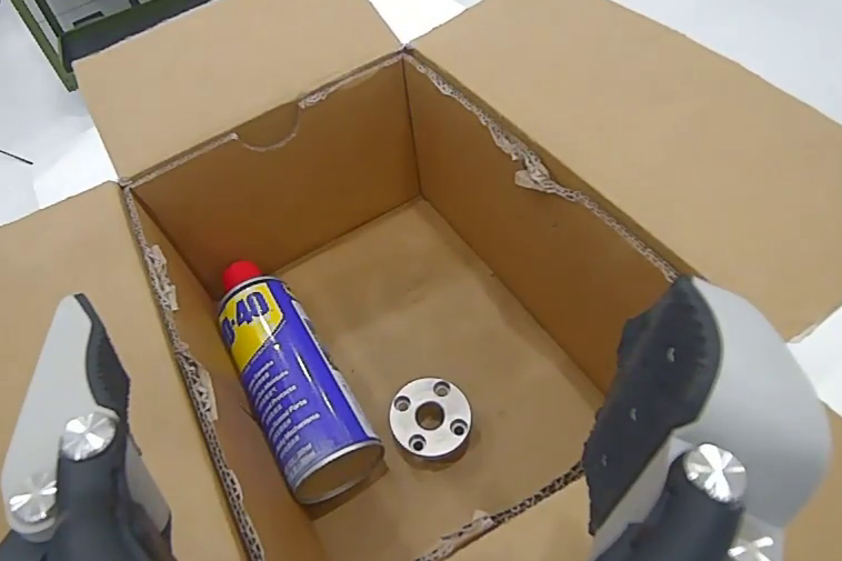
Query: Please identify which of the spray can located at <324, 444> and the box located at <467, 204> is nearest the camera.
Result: spray can
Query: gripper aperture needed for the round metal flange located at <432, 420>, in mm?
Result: 57
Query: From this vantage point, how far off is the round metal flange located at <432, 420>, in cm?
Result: 37.7
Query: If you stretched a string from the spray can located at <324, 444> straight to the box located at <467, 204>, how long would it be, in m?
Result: 0.220
